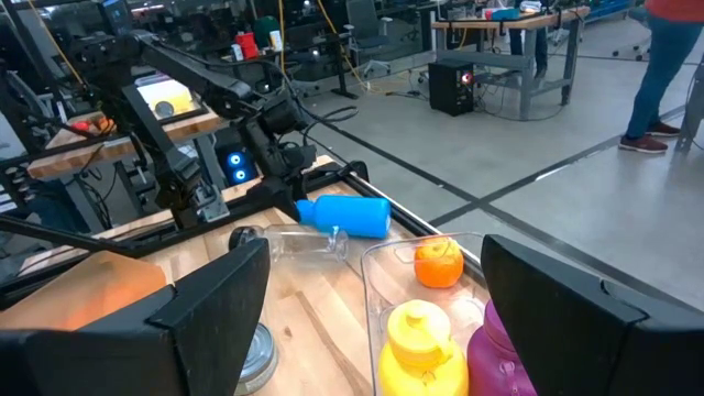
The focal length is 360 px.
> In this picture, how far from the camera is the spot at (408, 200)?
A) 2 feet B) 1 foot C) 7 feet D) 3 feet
C
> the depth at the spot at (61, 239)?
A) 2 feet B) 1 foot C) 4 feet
A
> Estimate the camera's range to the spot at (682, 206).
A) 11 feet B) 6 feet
B
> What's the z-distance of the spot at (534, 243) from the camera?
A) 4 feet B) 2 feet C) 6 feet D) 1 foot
C
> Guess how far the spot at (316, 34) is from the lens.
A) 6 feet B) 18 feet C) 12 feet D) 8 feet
C
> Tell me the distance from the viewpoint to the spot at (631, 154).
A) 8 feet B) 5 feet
A
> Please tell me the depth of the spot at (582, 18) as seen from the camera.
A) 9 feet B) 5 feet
A
